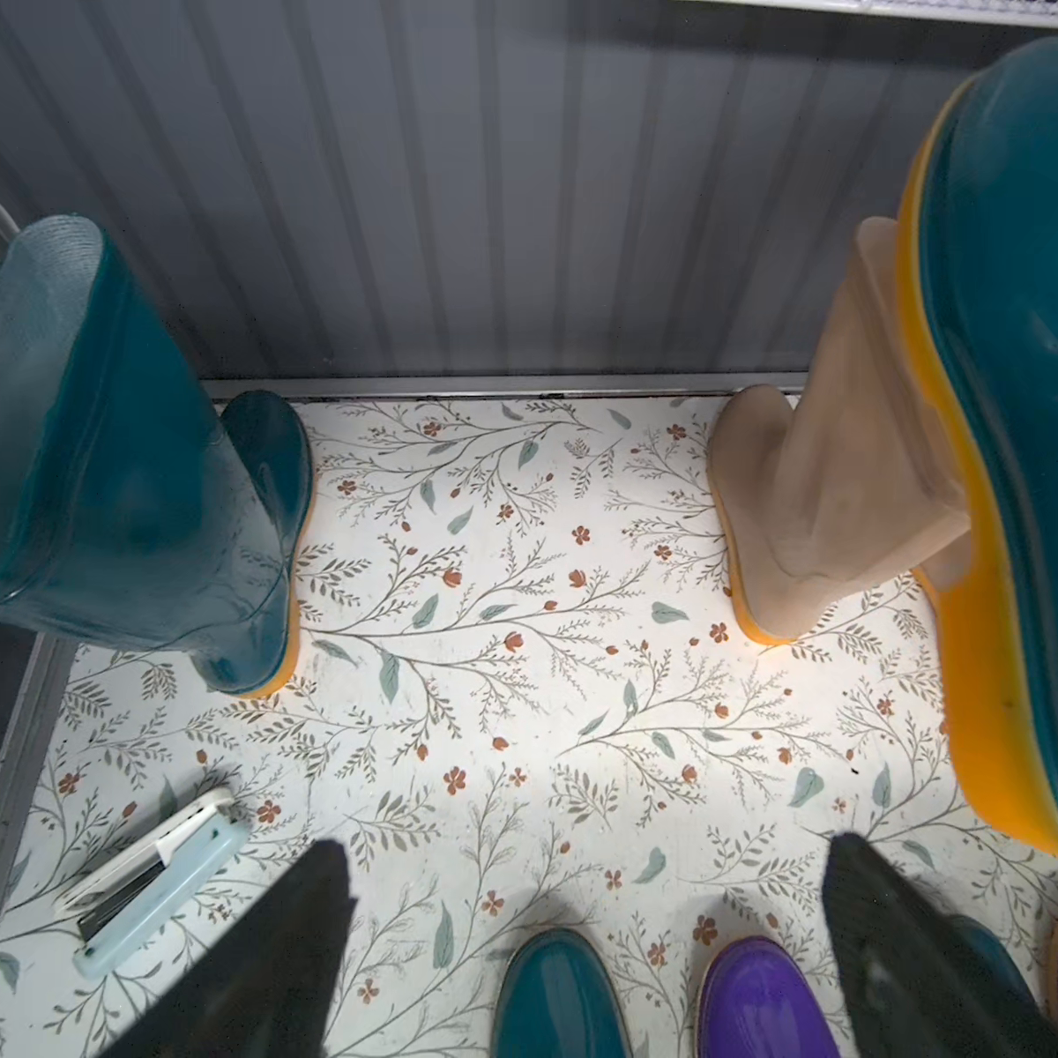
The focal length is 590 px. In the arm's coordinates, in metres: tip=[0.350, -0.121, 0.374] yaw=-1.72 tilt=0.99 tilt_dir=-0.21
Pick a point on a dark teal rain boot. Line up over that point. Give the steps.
Dark teal rain boot: pixel (556, 1011)
Going straight down, the gripper lands at: (534, 885)
Error right in the image ~ 0.014 m
Error up in the image ~ -0.060 m
Image right, in the arm's axes = (cos(yaw), sin(yaw)) = (cos(-1.72), sin(-1.72)) = (-0.149, -0.989)
Image up, in the arm's axes = (-sin(yaw), cos(yaw)) = (0.989, -0.149)
Move = error right * image right + error up * image up = 0.014 * (-0.149, -0.989) + (-0.060) * (0.989, -0.149) = (-0.061, -0.005) m
Target = tip + move = (0.350, -0.121) + (-0.061, -0.005) = (0.289, -0.126) m
Length of the move = sqrt((-0.061)**2 + (-0.005)**2) = 0.061 m
Lined up already (within 0.02 m)? 0.061 >= 0.02, so no
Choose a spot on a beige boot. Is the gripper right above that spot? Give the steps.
Beige boot: pixel (838, 494)
Going straight down, the gripper lands at: (534, 885)
Error right in the image ~ 0.163 m
Error up in the image ~ 0.181 m
Image right, in the arm's axes = (cos(yaw), sin(yaw)) = (cos(-1.72), sin(-1.72)) = (-0.149, -0.989)
Image up, in the arm's axes = (-sin(yaw), cos(yaw)) = (0.989, -0.149)
Move = error right * image right + error up * image up = 0.163 * (-0.149, -0.989) + 0.181 * (0.989, -0.149) = (0.155, -0.188) m
Target = tip + move = (0.350, -0.121) + (0.155, -0.188) = (0.505, -0.309) m
Length of the move = sqrt(0.155**2 + (-0.188)**2) = 0.244 m
Lined up (within 0.02 m)? 0.244 >= 0.02, so no
